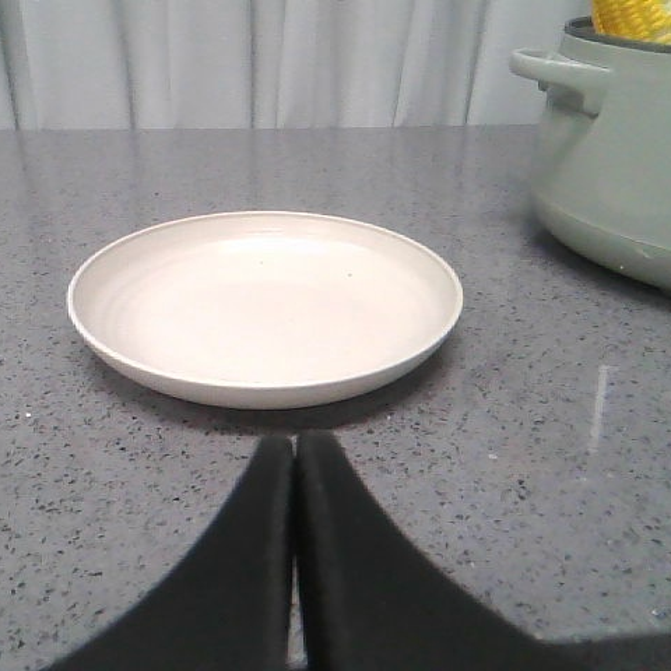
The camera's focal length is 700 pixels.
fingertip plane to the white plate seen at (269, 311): 240 mm
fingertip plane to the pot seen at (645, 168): 259 mm
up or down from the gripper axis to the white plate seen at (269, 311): down
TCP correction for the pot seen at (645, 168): right 186 mm, then up 5 mm
